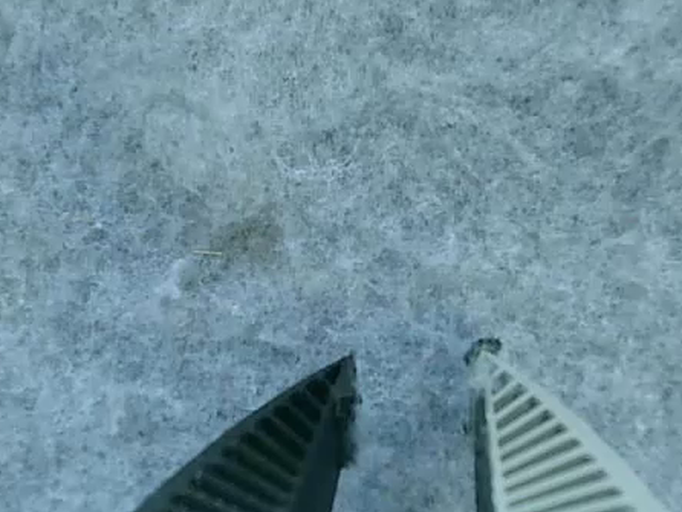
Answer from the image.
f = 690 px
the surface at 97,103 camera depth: 6.0 in
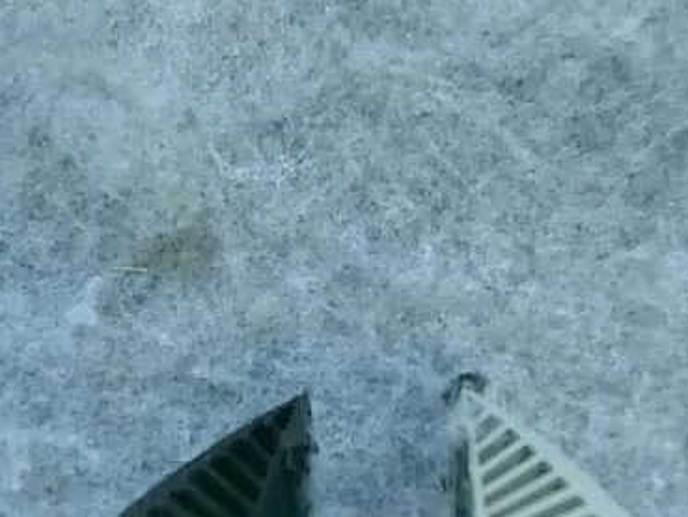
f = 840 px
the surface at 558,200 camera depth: 5.1 in
